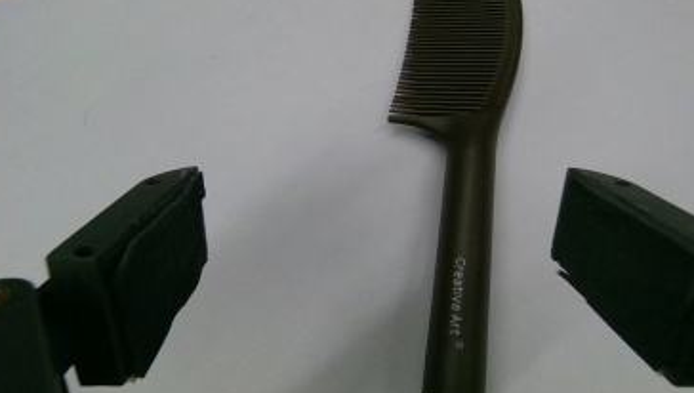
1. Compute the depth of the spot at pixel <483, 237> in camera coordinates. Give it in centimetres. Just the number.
14.4
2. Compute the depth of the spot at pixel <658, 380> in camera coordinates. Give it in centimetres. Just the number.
13.3
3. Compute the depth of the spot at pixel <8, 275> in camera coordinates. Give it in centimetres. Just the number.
17.9
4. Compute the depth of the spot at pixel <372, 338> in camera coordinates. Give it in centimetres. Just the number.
14.9
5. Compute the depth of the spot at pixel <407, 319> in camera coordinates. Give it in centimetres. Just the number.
15.0
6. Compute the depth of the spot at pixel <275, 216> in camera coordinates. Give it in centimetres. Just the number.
17.3
